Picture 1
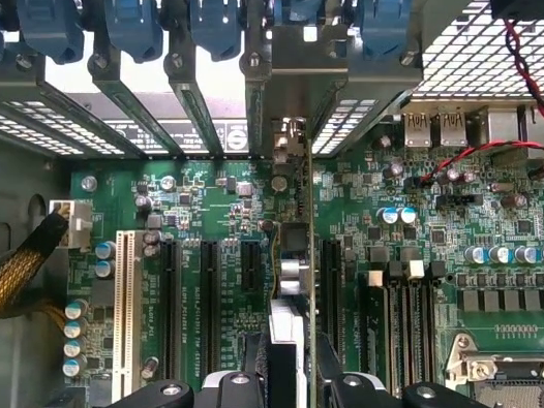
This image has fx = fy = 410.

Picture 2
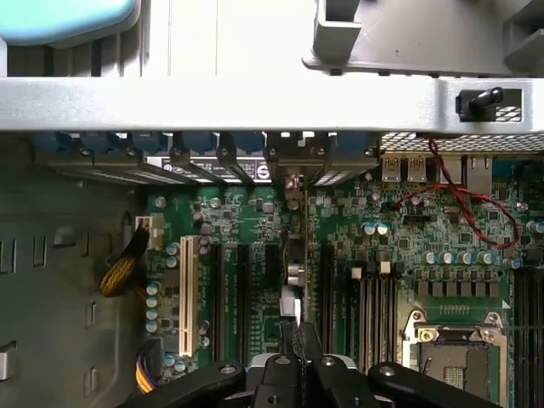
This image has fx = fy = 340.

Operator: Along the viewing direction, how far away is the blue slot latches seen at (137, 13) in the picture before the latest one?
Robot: 9.1cm
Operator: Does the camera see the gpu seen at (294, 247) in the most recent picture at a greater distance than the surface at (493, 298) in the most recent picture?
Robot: no
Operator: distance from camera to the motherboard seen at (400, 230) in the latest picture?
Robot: 25.0cm
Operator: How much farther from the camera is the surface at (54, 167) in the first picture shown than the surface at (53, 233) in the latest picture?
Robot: 4.3cm
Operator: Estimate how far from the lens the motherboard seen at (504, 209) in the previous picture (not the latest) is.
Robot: 22.0cm
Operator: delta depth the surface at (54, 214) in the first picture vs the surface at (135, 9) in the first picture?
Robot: 7.5cm
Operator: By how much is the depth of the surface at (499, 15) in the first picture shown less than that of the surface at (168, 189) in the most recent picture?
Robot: 16.3cm
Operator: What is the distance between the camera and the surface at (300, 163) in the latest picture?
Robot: 14.3cm
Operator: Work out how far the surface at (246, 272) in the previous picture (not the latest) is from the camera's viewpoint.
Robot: 20.7cm
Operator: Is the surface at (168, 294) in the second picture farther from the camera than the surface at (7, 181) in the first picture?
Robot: yes
